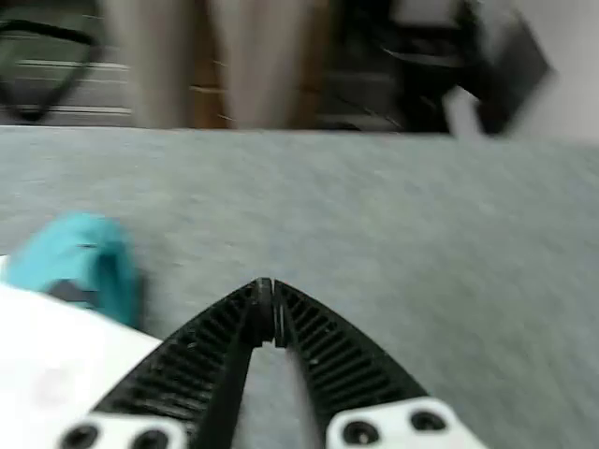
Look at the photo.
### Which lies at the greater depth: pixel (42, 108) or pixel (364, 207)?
pixel (42, 108)

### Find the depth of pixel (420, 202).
roughly 46.9 centimeters

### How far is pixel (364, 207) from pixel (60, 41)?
roughly 175.6 centimeters

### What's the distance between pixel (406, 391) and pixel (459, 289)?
roughly 36.1 centimeters

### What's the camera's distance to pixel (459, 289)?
roughly 41.4 centimeters

